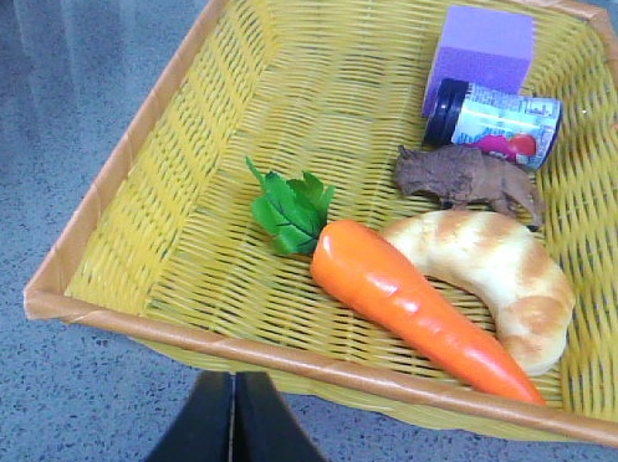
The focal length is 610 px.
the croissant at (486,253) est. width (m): 0.043
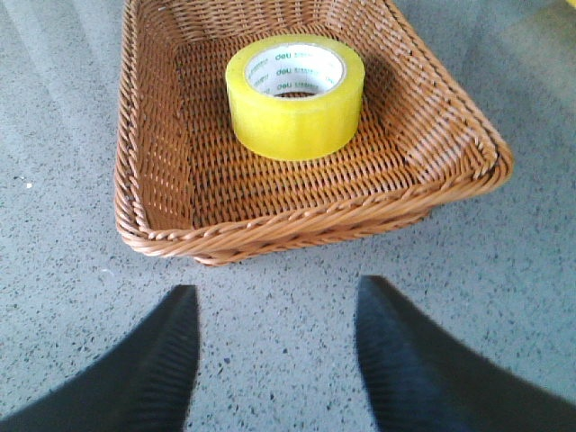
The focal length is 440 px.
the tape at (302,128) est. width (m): 0.101
